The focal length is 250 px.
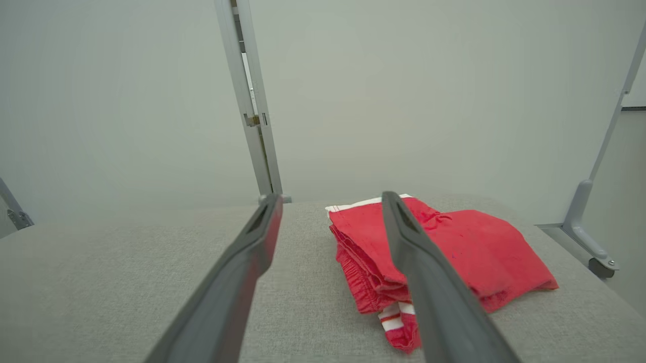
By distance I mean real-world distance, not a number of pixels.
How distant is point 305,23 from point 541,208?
35.22 inches

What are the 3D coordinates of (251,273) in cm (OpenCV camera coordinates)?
(-2.2, 2.9, 7.7)

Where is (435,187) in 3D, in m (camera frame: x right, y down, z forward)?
(0.347, 0.023, 0.770)

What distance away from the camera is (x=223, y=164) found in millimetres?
779

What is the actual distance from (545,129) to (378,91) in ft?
1.566

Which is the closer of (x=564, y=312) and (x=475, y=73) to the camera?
(x=564, y=312)

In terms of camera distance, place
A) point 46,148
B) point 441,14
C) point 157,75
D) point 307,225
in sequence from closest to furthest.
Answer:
point 307,225
point 441,14
point 157,75
point 46,148

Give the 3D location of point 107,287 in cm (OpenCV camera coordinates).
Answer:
(-28.7, 14.3, 31.9)

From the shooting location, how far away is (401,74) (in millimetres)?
638

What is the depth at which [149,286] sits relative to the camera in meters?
0.316

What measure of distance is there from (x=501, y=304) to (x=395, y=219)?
247mm

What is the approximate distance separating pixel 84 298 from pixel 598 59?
1135 millimetres

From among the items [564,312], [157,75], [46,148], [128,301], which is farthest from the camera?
[46,148]

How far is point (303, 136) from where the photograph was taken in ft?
2.384

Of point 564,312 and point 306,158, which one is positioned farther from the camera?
point 306,158

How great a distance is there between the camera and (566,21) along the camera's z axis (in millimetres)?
560

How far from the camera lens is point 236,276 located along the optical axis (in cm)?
7.1

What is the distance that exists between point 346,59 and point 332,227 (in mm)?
492

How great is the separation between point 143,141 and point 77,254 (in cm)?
46.7

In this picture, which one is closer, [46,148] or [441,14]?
[441,14]

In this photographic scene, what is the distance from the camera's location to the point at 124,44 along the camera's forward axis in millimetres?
641

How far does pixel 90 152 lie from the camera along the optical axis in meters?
0.787

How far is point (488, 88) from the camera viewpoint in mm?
638
